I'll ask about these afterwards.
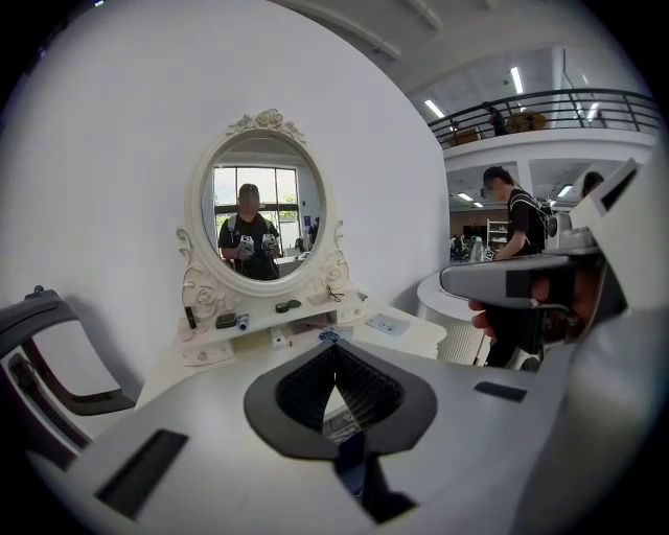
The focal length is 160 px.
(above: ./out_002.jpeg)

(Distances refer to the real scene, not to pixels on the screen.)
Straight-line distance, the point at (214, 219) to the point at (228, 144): 27 cm.
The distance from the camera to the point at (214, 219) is 44 cm.
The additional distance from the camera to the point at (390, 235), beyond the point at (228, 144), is 48 cm.
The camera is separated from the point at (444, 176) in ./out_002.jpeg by 134 cm.
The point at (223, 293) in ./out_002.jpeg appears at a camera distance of 47 cm.
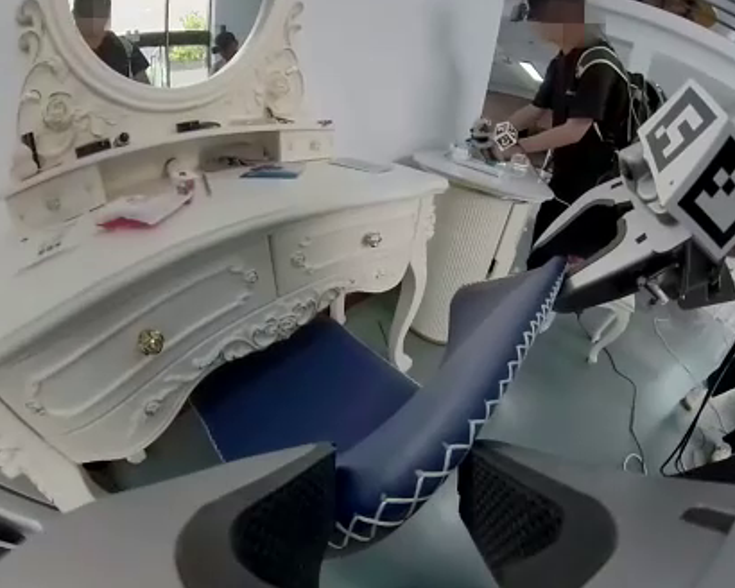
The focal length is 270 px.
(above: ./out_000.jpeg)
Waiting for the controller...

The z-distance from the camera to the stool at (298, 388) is 55 cm.
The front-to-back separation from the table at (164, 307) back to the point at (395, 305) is 115 cm.
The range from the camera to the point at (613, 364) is 118 cm.
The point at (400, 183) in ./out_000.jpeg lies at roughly 56 cm from the camera.
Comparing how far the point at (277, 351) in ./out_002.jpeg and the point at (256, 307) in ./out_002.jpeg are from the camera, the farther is the point at (256, 307) in ./out_002.jpeg.
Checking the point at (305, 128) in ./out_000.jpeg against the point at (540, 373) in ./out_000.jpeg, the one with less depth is the point at (305, 128) in ./out_000.jpeg.
